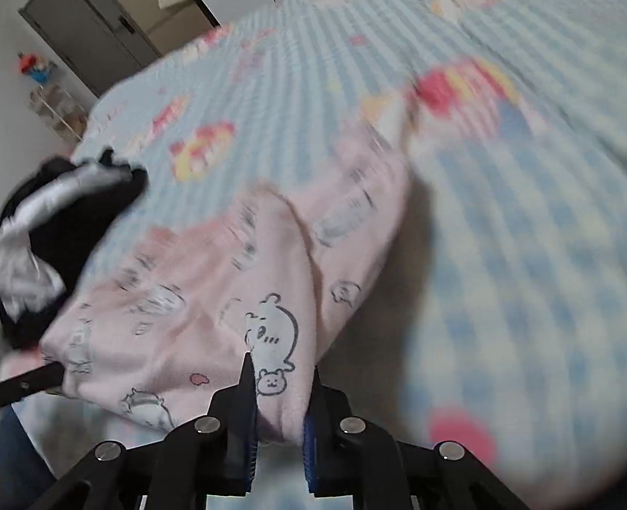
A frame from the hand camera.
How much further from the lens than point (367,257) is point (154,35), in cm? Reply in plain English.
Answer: About 153 centimetres.
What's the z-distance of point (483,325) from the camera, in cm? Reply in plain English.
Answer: Maybe 13 centimetres.
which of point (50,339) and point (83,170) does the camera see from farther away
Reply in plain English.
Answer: Probably point (83,170).
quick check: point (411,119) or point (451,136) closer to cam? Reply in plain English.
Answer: Point (451,136), I think.
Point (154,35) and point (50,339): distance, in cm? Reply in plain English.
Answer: About 238 centimetres apart.
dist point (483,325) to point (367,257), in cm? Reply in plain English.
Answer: My estimate is 6 centimetres.
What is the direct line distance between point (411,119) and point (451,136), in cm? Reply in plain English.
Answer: roughly 6 centimetres
